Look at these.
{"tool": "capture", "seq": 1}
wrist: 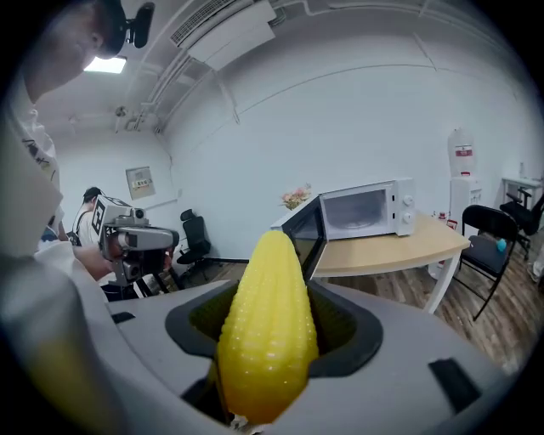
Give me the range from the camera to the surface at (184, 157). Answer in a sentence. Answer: The estimated depth of the surface at (184, 157) from the camera is 1.96 m.
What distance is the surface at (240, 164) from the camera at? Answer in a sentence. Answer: The camera sees the surface at (240, 164) at a depth of 1.57 m.
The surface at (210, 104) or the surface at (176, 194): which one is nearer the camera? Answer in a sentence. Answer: Out of the surface at (210, 104) and the surface at (176, 194), closest to the camera is the surface at (210, 104).
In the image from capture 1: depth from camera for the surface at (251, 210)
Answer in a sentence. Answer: From the lens, the surface at (251, 210) is about 1.72 m away.
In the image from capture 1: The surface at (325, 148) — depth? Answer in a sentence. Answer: In camera coordinates, the surface at (325, 148) has a depth of 1.15 m.
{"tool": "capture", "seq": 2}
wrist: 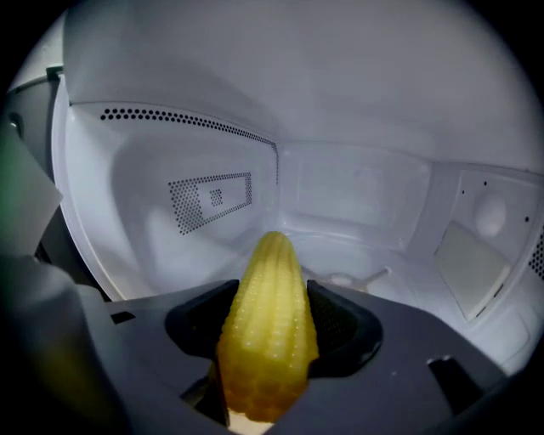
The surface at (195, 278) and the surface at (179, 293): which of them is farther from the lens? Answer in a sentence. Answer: Depth comparison of the surface at (195, 278) and the surface at (179, 293): the farther is the surface at (195, 278).
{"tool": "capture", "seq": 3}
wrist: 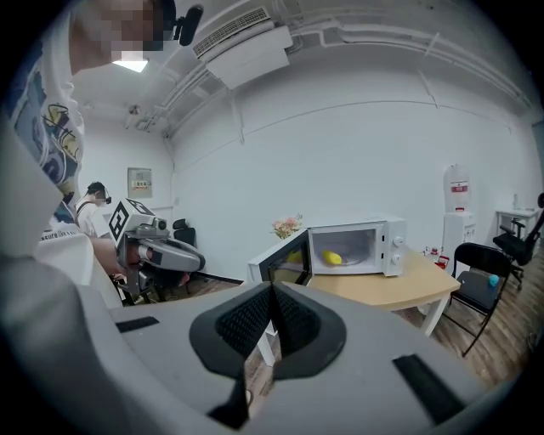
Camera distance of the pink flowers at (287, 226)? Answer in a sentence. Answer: From the viewpoint of this photo, the pink flowers at (287, 226) are 0.74 m away.
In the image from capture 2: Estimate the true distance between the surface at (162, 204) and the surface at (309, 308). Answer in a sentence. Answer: The surface at (162, 204) and the surface at (309, 308) sit about 0.15 m from each other.
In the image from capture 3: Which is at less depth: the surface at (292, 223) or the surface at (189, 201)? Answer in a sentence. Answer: Comparing how far the surface at (292, 223) and the surface at (189, 201) are from the camera, the nearer is the surface at (292, 223).
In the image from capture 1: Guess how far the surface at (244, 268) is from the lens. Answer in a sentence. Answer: From the look of it, the surface at (244, 268) is 2.00 m from the camera.
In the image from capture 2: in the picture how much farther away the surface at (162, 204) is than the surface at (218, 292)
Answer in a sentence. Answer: Relative to the surface at (218, 292), the surface at (162, 204) is further back by 0.03 m.
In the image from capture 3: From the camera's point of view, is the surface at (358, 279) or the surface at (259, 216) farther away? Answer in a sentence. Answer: Measured from the camera, the farther of the surface at (259, 216) and the surface at (358, 279) is the surface at (259, 216).
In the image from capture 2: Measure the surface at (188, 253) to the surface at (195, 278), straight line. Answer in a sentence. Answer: As the crow flies, the surface at (188, 253) to the surface at (195, 278) is 0.04 m.
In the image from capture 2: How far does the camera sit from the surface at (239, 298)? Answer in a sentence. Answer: Along the camera's viewing axis, the surface at (239, 298) is 0.08 m out.
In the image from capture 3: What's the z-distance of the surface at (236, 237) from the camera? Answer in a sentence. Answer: The image puts the surface at (236, 237) at a depth of 1.76 m.
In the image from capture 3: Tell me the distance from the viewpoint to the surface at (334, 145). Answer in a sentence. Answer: The distance from the camera to the surface at (334, 145) is 1.15 m.
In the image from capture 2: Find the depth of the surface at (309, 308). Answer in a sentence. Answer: The camera sees the surface at (309, 308) at a depth of 0.08 m.
